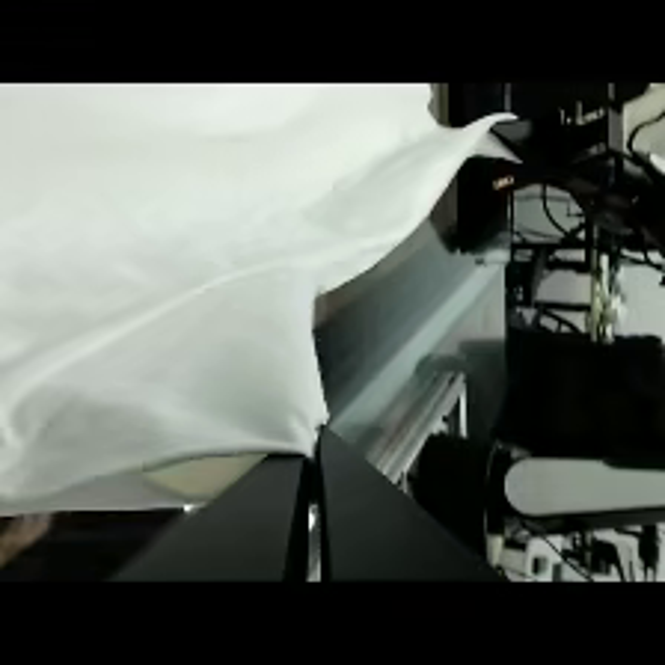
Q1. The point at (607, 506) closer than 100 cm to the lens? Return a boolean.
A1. true

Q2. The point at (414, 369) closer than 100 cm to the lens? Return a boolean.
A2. true

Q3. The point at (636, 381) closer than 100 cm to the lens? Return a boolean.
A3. false

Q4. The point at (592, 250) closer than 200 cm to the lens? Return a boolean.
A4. false

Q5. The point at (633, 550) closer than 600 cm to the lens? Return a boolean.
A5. true

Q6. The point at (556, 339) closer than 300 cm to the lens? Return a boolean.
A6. true

